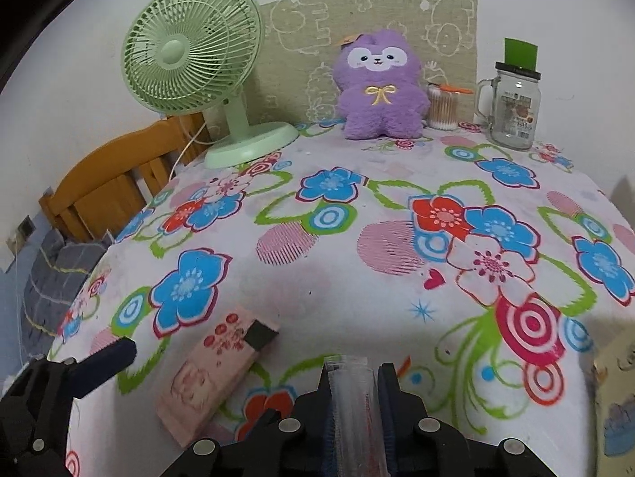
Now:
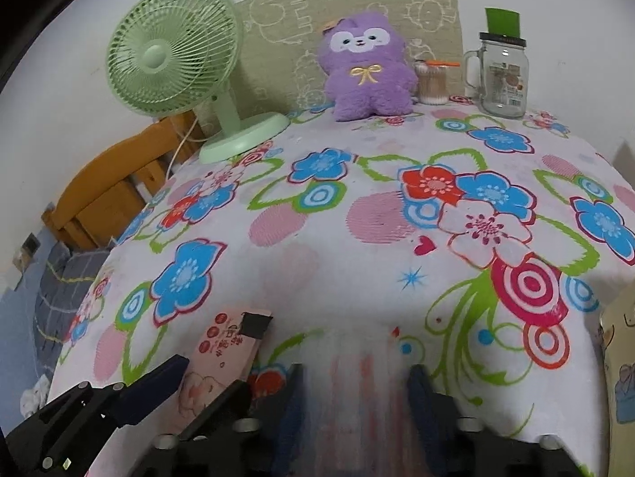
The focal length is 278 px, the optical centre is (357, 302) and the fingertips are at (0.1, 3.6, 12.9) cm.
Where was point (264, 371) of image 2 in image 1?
[273, 393]
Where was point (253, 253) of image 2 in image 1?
[260, 270]
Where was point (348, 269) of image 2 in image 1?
[359, 297]
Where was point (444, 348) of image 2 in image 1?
[452, 381]
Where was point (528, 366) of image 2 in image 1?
[526, 402]
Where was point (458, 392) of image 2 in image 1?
[465, 422]
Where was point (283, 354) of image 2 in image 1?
[294, 377]
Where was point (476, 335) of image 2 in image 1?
[479, 371]
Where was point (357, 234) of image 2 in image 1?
[367, 262]
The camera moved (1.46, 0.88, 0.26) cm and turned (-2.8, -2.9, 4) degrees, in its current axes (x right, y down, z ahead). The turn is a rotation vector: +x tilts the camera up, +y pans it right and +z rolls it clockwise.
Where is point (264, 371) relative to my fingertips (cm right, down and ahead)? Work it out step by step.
In image 1: (273, 393)
Lens distortion: small
With the camera's turn undone = (273, 393) rotated by (2.8, 2.9, -4) degrees = (295, 382)
Shift in x = 295 - 264 = 31 px
Pixels from centre = 295 - 357 = -62 px
Depth = (focal length * move right - pixels from centre * move ahead) / shift = (278 * 1.46 - (-62) * 0.26) / 31 = (405.88 - (-16.12)) / 31 = 422 / 31 = 13.6 cm
Right of the camera ~ -4.8 cm
Down from the camera ~ 3.6 cm
From the fingertips = (right, down, depth) - fingertips = (-4.8, 3.6, 13.6) - (0.1, 3.6, 12.9) = (-4.9, 0.0, 0.7) cm
Between the fingers? maybe
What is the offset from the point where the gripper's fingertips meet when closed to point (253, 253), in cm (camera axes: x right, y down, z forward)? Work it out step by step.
In image 1: (260, 270)
Lens distortion: too large to triangulate
Depth ~ 19.8 cm
Right of the camera ~ -7.9 cm
Down from the camera ~ -3.7 cm
From the fingertips = (right, down, depth) - fingertips = (-7.9, -3.7, 19.8) - (0.1, 3.6, 12.9) = (-8.0, -7.3, 6.9) cm
Between the fingers? no
